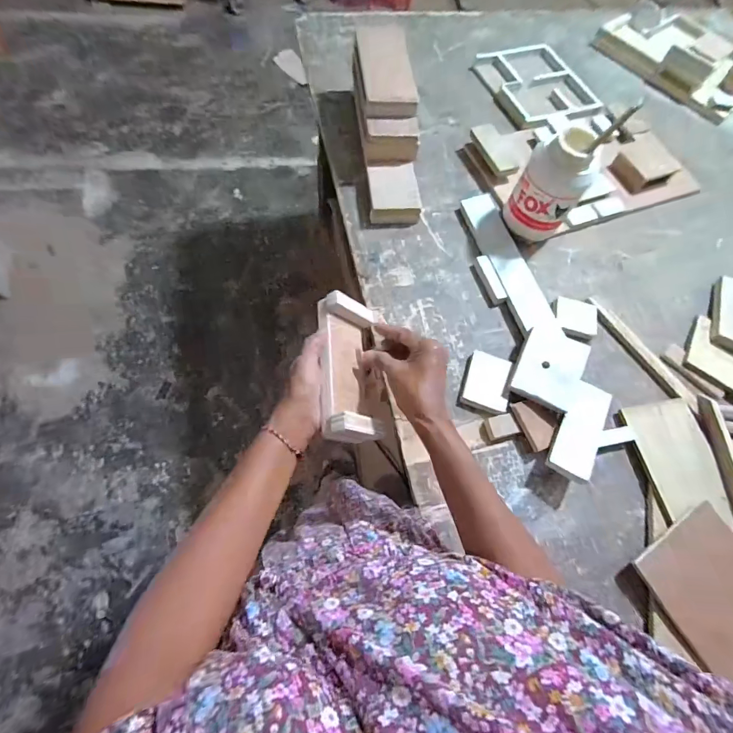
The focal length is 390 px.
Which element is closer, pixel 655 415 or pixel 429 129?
pixel 655 415

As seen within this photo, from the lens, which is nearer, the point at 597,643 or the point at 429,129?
the point at 597,643

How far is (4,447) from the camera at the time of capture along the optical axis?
1.37 meters

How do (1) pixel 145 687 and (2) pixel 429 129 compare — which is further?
(2) pixel 429 129

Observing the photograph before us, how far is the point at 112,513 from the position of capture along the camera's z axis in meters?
1.31

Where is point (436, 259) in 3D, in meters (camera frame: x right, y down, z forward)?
(0.117, -0.178, 0.626)

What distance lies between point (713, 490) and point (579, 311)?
291 mm

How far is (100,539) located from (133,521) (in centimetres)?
11.3

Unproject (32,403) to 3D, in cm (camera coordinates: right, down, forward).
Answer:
(-113.8, 11.8, 142.0)

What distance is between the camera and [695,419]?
53.9cm

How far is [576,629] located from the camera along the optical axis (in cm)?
23.6

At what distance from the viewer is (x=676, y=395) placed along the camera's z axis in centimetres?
55.9

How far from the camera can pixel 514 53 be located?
829mm

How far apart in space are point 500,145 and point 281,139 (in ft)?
5.29

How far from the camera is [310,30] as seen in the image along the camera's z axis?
837mm

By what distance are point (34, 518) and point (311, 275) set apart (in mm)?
1362

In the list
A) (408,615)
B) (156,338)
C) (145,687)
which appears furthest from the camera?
(156,338)

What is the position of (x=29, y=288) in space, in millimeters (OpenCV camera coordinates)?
(-1264, -302, 1528)

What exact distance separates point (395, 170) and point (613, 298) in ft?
1.41

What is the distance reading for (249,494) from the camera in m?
0.35

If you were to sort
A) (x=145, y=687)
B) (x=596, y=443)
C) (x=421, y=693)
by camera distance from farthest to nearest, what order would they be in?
(x=596, y=443) > (x=145, y=687) > (x=421, y=693)

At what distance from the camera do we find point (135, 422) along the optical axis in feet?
4.58

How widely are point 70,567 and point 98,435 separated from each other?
38.8 centimetres
